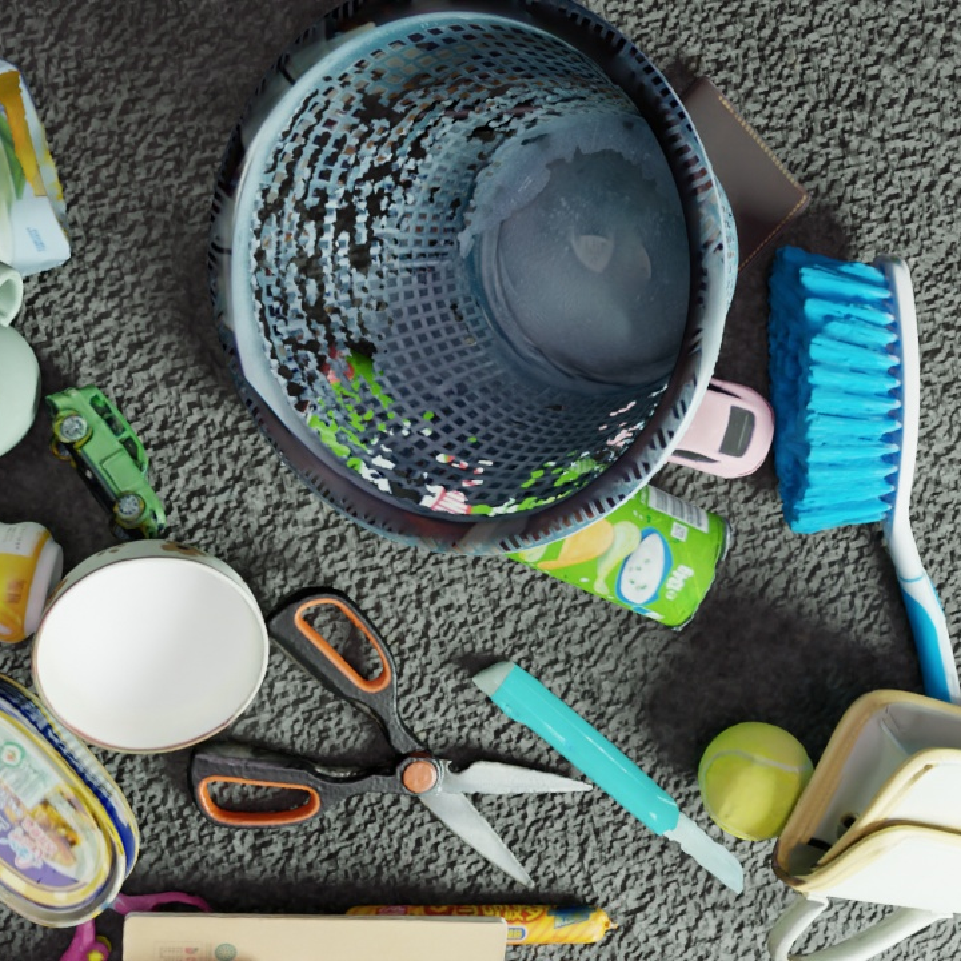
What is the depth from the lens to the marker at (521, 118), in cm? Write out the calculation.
Edge pixels: (442, 119), (615, 92)
Physical size across the view ≈ 9.5 cm
Size in pixels = √((615 − 442)² + (119 − 92)²) = 175 px
Focal length ≈ 1220 px
Depth = focal length × physical size / size in pixels = 1220 × 9.5 / 175 = 66.2 cm
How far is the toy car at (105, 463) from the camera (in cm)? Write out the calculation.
Edge pixels: (52, 393), (163, 536)
Physical size across the view ≈ 9.4 cm
Size in pixels = √((163 − 52)² + (536 − 393)²) = 181 px
Depth = focal length × physical size / size in pixels = 1220 × 9.4 / 181 = 63.4 cm
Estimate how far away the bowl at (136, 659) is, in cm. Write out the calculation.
Edge pixels: (31, 648), (269, 646)
Physical size across the view ≈ 12.2 cm
Size in pixels = √((269 − 31)² + (648 − 646)²) = 238 px
Depth = focal length × physical size / size in pixels = 1220 × 12.2 / 238 = 62.5 cm
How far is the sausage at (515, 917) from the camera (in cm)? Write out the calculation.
Edge pixels: (345, 914), (607, 914)
Physical size across the view ≈ 15.0 cm
Size in pixels = 607 − 345 = 262 px
Depth = focal length × physical size / size in pixels = 1220 × 15.0 / 262 = 69.8 cm
